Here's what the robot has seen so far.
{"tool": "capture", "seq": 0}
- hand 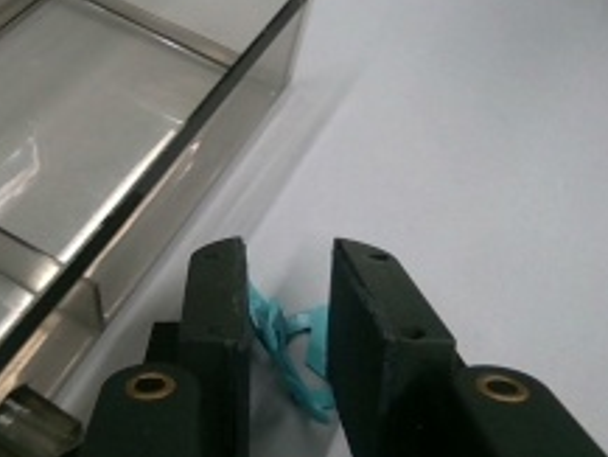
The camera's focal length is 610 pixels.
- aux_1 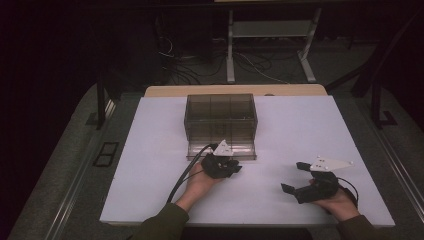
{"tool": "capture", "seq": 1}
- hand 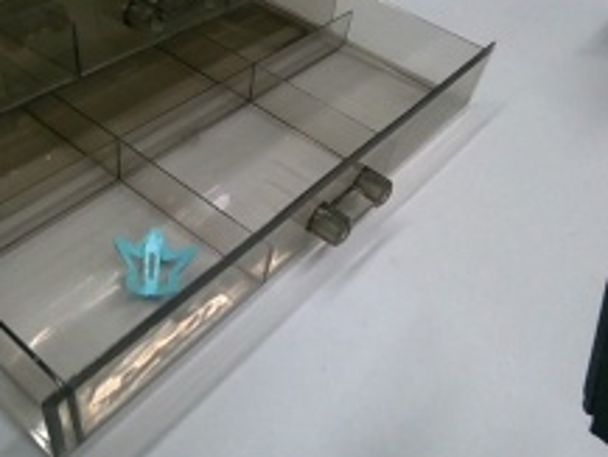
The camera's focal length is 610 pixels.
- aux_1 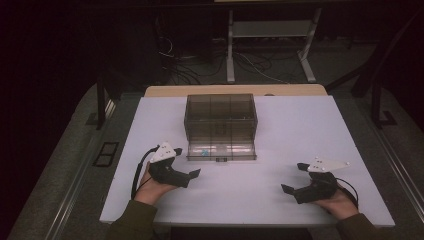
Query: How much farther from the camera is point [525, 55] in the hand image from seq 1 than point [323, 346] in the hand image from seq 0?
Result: 226 mm.
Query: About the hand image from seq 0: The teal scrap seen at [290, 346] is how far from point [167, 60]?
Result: 81 mm.
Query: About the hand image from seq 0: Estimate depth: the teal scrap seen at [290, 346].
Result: 103 mm.
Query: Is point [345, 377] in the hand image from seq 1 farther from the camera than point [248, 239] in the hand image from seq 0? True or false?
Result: True.
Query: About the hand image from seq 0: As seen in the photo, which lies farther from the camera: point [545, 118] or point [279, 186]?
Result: Point [545, 118].
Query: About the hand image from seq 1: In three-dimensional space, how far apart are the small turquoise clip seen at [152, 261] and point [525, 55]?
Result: 238 mm.
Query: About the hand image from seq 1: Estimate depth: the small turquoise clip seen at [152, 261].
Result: 183 mm.
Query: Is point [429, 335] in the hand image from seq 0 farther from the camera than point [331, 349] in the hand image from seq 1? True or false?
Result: False.
